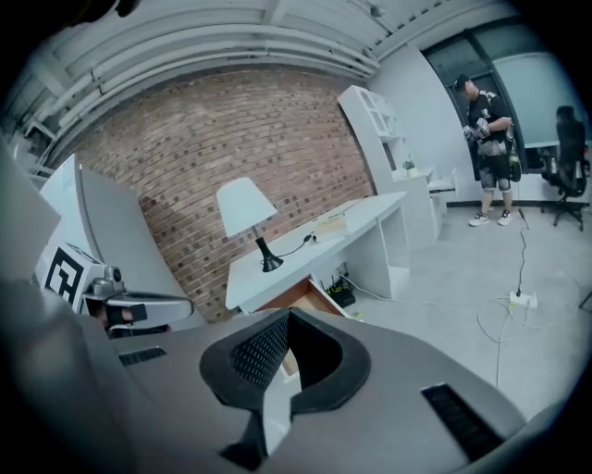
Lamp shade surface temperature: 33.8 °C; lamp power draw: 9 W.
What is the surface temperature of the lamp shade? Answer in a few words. 33.8 °C
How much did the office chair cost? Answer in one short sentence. The photo can't tell me what the chair cost.
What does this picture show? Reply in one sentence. A fisheye view from a gripper shows a room with a brick wall, a white desk with a lamp on it, and a person standing near the windows.
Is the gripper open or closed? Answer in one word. Open
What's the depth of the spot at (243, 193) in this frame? 44.9 centimetres.
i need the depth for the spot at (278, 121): 102.2 centimetres.
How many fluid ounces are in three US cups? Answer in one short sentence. Three US cups hold 24 US fluid ounces.
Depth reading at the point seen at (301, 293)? 64.6 centimetres.
